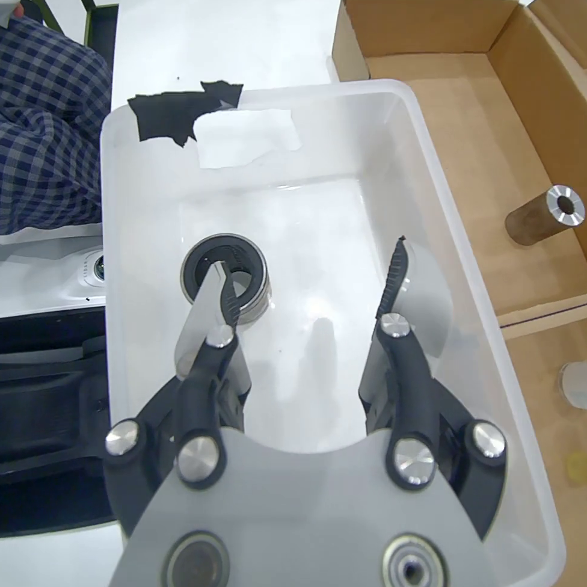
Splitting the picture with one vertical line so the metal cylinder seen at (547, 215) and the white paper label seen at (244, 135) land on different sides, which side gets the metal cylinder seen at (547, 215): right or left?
Right.
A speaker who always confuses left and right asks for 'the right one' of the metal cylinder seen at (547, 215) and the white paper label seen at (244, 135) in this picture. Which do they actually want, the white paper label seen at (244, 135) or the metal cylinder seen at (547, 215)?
The white paper label.
